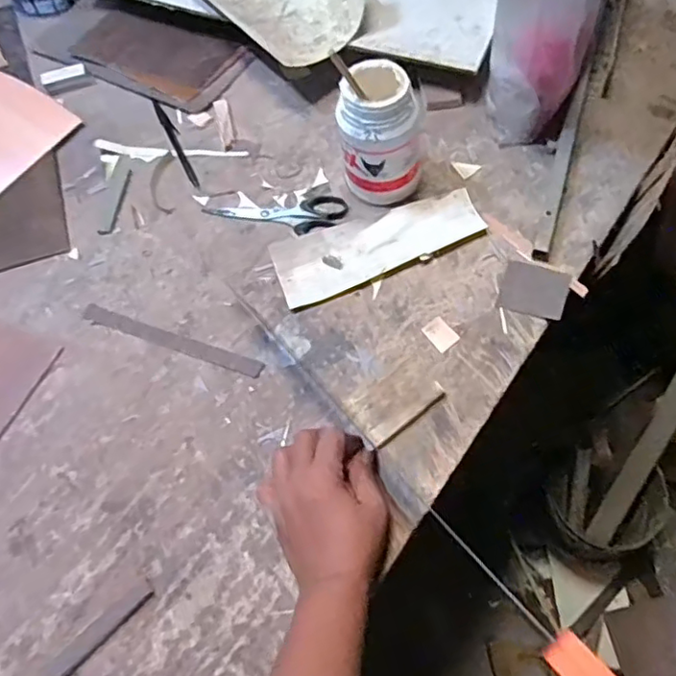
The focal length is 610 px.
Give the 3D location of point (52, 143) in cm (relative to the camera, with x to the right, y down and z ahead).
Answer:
(-31.9, -22.1, 70.0)

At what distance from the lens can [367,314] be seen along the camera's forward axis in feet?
1.913

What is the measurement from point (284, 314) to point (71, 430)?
0.689ft

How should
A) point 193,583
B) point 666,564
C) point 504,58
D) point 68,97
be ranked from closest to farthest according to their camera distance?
point 193,583 → point 504,58 → point 68,97 → point 666,564

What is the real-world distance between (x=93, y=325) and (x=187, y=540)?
228mm

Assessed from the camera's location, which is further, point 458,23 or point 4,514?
point 458,23

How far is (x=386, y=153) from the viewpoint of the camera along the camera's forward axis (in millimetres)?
567

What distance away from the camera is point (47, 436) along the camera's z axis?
0.569 meters

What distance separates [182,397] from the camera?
0.569 m

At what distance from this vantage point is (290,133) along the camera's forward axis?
2.267 feet

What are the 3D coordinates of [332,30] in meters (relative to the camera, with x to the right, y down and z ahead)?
(-0.006, -0.364, 0.690)

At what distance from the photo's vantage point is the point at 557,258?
0.579m

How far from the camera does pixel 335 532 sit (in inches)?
17.67

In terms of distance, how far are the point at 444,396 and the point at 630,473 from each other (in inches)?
23.63

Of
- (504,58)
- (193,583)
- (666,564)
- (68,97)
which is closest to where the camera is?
(193,583)

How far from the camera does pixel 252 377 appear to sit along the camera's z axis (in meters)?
0.569

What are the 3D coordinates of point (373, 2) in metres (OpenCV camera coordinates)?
(0.042, -0.401, 0.690)

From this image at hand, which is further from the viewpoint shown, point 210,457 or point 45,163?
point 45,163

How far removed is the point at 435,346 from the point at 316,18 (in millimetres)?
429

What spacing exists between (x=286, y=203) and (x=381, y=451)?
0.939ft

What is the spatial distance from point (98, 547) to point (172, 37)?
59.7cm

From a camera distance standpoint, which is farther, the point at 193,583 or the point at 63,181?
the point at 63,181

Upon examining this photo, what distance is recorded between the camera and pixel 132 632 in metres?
0.493
